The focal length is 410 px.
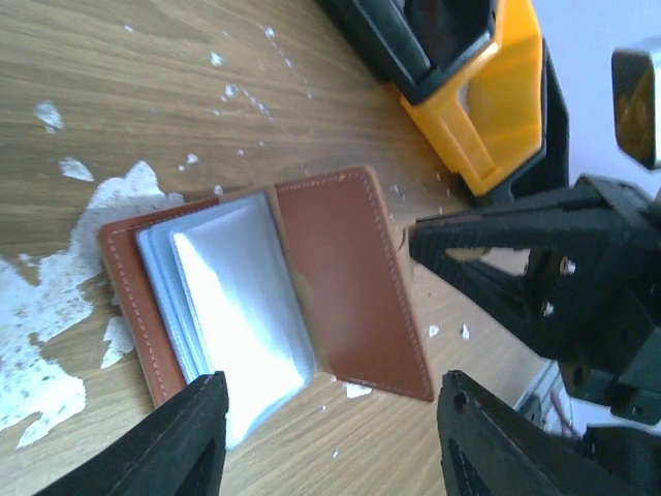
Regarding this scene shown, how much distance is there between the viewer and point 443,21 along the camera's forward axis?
295mm

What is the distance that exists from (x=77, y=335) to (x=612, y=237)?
0.628ft

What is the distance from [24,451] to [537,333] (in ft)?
0.624

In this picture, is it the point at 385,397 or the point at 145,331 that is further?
the point at 385,397

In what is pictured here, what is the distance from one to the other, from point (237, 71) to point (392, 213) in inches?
5.95

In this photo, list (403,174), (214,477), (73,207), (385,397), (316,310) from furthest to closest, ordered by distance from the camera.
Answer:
(403,174) → (385,397) → (316,310) → (73,207) → (214,477)

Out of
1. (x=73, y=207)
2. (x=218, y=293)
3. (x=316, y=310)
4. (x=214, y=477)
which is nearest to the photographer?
(x=214, y=477)

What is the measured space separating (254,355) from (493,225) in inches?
4.46

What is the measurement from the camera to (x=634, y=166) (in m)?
0.584

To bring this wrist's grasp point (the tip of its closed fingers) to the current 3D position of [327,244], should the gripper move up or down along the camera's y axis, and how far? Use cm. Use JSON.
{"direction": "up", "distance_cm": 3.8}

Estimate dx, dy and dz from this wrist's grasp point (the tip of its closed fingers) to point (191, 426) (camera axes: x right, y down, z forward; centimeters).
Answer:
(-2.6, -0.2, -2.0)

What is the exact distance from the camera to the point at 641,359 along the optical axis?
141mm

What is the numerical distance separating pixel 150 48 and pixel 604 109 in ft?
2.179

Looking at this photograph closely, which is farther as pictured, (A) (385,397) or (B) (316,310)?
(A) (385,397)

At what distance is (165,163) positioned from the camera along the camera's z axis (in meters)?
0.167

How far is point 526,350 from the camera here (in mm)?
535

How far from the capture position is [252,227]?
7.13 inches

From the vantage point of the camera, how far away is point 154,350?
14.6cm

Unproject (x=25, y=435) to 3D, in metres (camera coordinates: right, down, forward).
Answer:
(-0.094, 0.056, 0.124)

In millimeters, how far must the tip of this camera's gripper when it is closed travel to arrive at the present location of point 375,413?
186

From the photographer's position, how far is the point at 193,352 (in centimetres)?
15.3

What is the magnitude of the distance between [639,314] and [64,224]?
8.06 inches

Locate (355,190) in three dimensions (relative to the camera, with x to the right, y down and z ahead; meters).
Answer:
(0.010, -0.024, 0.156)

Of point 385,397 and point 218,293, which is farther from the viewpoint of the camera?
point 385,397

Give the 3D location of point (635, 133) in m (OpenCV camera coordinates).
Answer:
(0.123, -0.047, 0.160)

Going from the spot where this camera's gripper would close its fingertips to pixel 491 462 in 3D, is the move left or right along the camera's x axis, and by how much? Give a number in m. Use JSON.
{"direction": "right", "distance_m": 0.027}

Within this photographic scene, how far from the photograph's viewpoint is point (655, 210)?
164 mm
